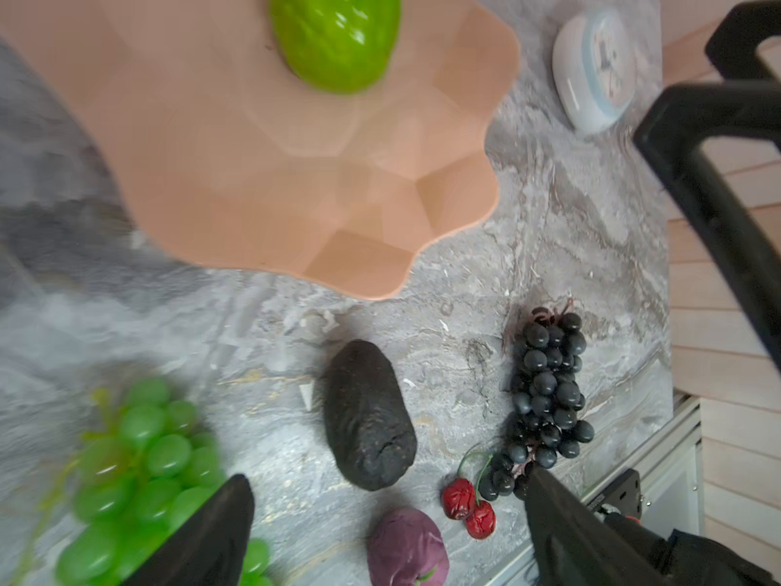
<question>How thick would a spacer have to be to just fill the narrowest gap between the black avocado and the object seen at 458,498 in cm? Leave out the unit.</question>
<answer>9.0</answer>
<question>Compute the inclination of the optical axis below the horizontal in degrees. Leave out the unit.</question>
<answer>61</answer>
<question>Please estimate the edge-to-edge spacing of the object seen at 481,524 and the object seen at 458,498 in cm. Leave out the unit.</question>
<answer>1.2</answer>
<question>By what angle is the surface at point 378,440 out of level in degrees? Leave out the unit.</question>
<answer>4</answer>
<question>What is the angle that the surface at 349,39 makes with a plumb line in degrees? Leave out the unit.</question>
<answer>50</answer>
